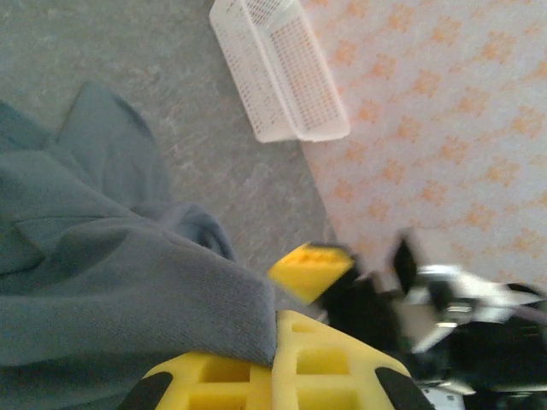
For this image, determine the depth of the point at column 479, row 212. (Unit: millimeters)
651 mm.
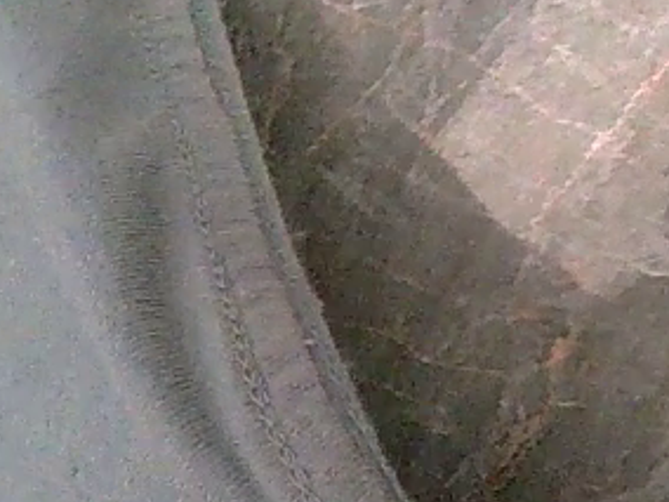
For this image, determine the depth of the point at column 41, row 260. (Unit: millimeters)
185 mm.
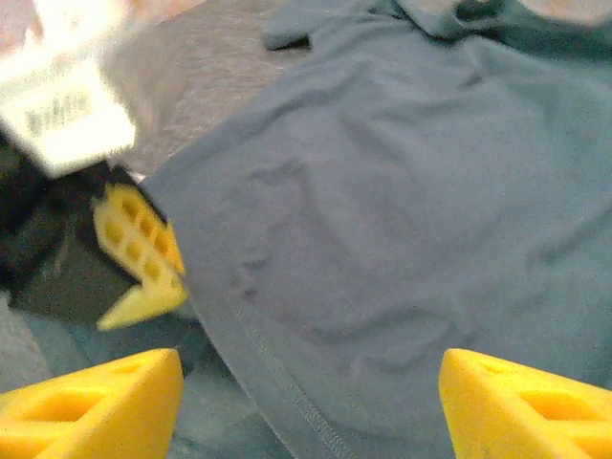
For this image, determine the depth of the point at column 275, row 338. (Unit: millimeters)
234 mm.
